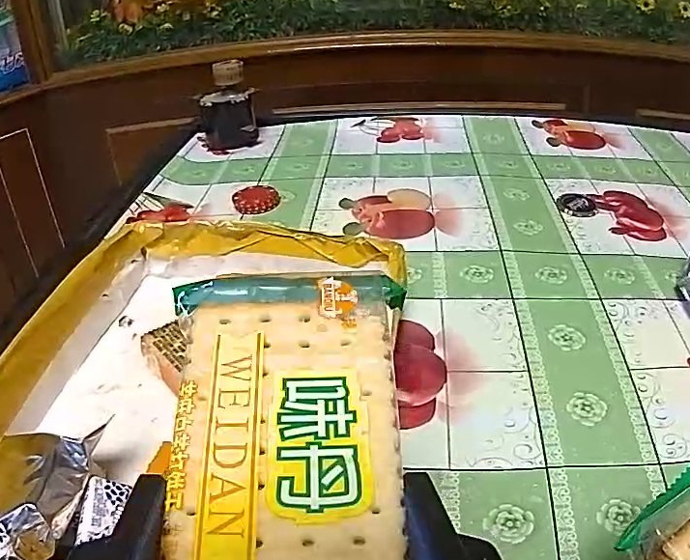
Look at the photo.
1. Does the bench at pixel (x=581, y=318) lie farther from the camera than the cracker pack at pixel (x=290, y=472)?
yes
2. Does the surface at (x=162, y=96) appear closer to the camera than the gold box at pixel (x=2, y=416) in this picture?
no
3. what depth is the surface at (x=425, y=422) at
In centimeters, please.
28.7 cm
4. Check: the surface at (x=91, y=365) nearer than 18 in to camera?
yes
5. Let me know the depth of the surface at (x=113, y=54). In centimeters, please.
127.6 cm
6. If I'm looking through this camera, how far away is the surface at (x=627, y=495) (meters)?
0.238 m
